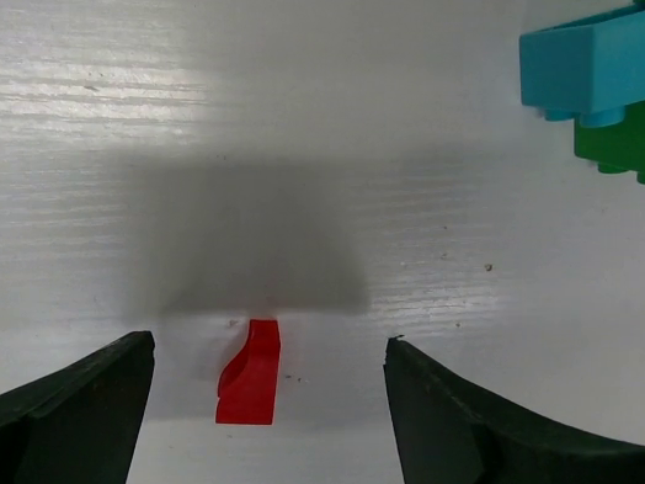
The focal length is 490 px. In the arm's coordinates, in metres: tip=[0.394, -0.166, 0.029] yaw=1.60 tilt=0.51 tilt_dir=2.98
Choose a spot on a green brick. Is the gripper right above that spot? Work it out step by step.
Green brick: pixel (643, 145)
Where the gripper would land: (264, 339)
Gap right in the picture ≈ 0.095 m
Gap up in the picture ≈ 0.061 m
Picture right, in the arm's axes = (cos(yaw), sin(yaw)) = (cos(1.60), sin(1.60)) = (-0.029, 1.000)
Picture up, in the arm's axes = (-sin(yaw), cos(yaw)) = (-1.000, -0.029)
Move = gap right * picture right + gap up * picture up = 0.095 * (-0.029, 1.000) + 0.061 * (-1.000, -0.029) = (-0.064, 0.093) m
Target = tip + move = (0.394, -0.166) + (-0.064, 0.093) = (0.330, -0.073) m
Distance to move = sqrt((-0.064)^2 + 0.093^2) = 0.113 m
Lined up (within 0.02 m)? 0.113 >= 0.02, so no
